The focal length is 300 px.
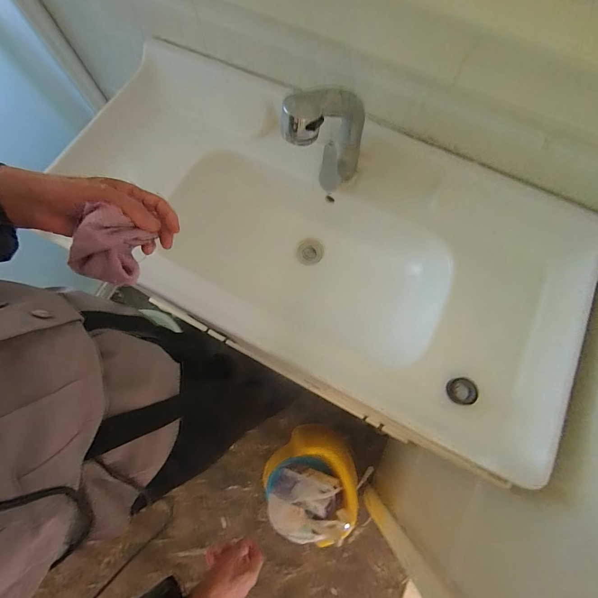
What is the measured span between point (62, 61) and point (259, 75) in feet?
1.74

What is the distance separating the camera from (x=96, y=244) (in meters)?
0.33

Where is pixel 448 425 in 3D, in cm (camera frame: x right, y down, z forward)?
(23.2, 19.7, 47.1)

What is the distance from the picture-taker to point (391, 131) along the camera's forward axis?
1.891ft

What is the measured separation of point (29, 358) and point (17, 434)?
0.202 ft

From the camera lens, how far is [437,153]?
22.68 inches

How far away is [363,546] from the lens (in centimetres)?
107.1

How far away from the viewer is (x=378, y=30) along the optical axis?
0.43 m

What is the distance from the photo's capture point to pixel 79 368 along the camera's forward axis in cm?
27.9

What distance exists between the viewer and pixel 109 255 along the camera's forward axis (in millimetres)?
337

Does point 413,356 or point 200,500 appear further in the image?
point 200,500

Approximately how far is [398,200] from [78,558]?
1.54 metres

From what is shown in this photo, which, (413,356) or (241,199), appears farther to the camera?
(241,199)

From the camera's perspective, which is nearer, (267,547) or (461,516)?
(461,516)

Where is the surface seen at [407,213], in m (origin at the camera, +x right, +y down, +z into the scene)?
(0.226, -0.179, 0.630)

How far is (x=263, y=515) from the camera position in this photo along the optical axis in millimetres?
1110

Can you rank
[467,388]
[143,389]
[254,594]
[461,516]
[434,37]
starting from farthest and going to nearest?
[254,594] → [461,516] → [467,388] → [434,37] → [143,389]

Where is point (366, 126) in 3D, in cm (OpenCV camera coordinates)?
(13.1, -33.3, 58.2)

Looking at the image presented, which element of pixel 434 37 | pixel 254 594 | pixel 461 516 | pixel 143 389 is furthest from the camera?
pixel 254 594

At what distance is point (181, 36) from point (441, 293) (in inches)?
27.92

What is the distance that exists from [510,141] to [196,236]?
2.166 feet

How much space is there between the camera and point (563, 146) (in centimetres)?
47.3

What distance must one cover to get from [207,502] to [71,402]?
109.5 centimetres
